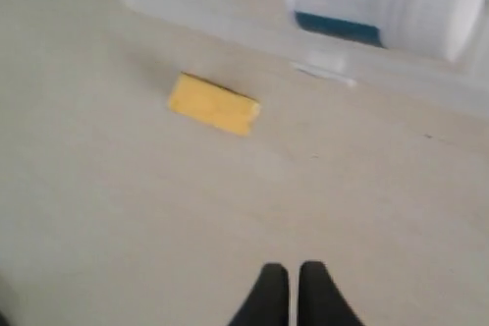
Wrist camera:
Q: How wide does the sponge at 210,104 measure (inches)? Return JSON.
A: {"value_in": 1.3}
Q: Along the viewing direction, how far away is the sponge at 210,104 (inches)? Return JSON.
A: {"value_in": 16.1}
Q: How long is the sponge at 210,104 please (inches)? Return JSON.
A: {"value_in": 2.8}
